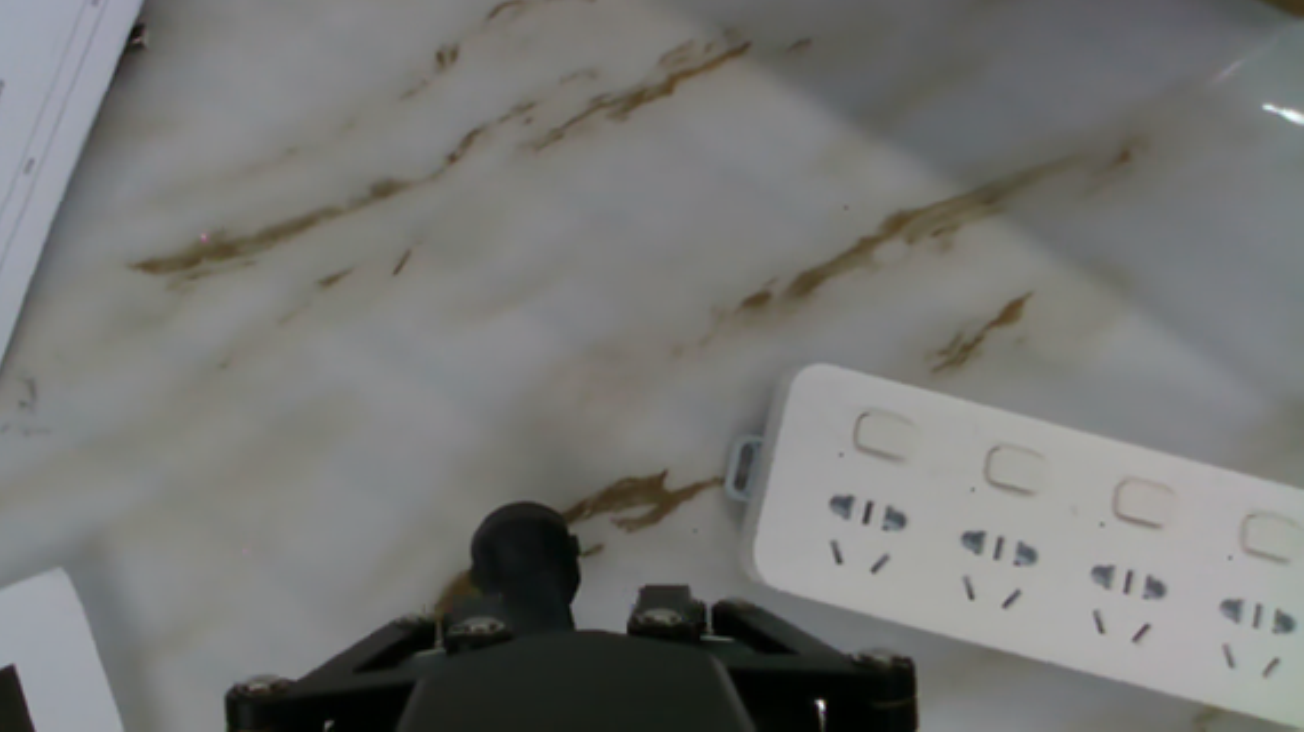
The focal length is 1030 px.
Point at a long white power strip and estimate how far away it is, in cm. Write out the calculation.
Location: (1087, 552)
Opposite edges: (1014, 653), (1072, 432)
Span in pixels = sqrt((1072 - 1014)^2 + (653 - 432)^2) = 228 px
True span ≈ 7.1 cm
Distance from the camera = focal length * true span / span in pixels = 1030 * 7.1 / 228 = 32.1 cm
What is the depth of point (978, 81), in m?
0.38
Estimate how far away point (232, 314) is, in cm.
35.5
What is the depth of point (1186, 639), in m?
0.32
